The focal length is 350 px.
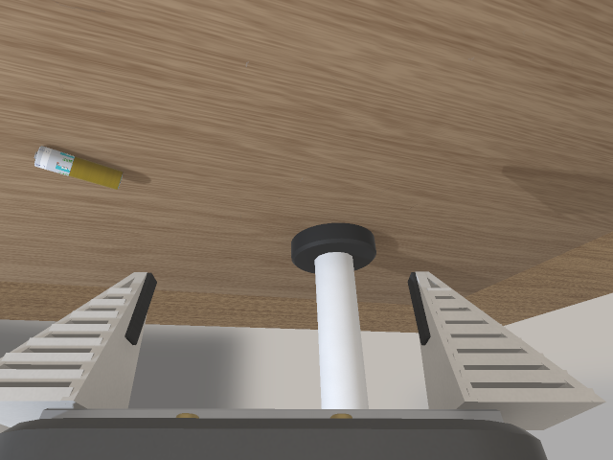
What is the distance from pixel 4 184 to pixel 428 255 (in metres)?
0.41

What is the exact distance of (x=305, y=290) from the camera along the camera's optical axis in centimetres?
51.9

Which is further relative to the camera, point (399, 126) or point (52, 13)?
point (399, 126)

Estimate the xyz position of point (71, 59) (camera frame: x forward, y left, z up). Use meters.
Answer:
(0.180, 0.120, 0.087)

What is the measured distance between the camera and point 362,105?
21.4 cm

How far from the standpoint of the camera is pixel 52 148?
0.773ft

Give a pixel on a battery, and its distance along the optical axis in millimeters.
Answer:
(78, 168), 238 millimeters

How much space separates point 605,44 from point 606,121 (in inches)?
2.76

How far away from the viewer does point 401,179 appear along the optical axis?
0.928ft

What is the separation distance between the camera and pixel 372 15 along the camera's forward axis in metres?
0.17

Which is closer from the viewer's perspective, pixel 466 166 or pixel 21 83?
pixel 21 83

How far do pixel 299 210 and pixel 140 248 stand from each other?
18.4 centimetres

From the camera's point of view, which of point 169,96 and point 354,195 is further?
point 354,195

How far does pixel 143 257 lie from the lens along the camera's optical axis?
1.293 ft

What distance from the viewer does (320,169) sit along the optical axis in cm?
26.7

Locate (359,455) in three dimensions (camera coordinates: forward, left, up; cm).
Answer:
(6.7, -1.0, -4.3)

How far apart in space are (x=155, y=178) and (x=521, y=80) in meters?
0.25

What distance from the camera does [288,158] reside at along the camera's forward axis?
0.26 metres
